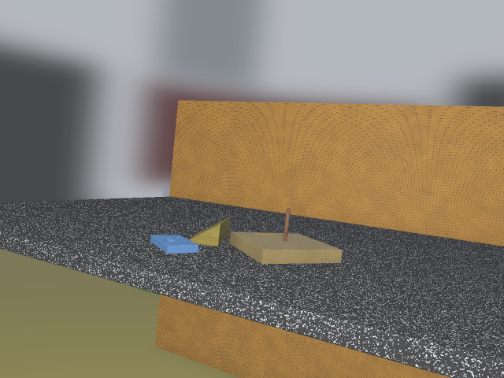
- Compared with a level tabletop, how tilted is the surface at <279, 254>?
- 90°
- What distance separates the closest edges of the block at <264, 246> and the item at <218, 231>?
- 1.7 centimetres
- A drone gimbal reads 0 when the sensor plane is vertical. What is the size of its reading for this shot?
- 3°
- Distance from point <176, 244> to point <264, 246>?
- 16.1 centimetres
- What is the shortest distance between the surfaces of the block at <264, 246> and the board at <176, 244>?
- 9.4 centimetres
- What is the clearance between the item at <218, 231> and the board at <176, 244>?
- 0.8 centimetres
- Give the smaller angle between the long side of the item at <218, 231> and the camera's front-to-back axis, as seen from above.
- 5°
